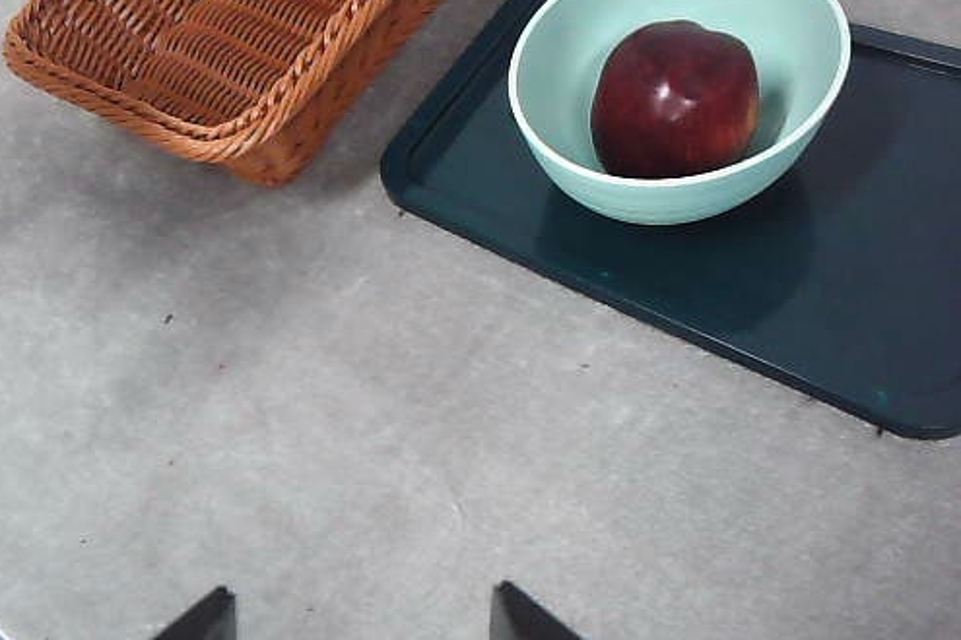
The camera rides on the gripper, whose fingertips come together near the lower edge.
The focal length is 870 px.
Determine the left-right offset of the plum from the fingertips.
Right by 4.5 inches.
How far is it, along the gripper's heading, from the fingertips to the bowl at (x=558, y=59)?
11.4 inches.
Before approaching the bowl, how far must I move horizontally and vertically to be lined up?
Right by 3.2 inches / up by 2.9 inches.
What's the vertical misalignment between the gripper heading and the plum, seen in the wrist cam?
Up by 2.4 inches.
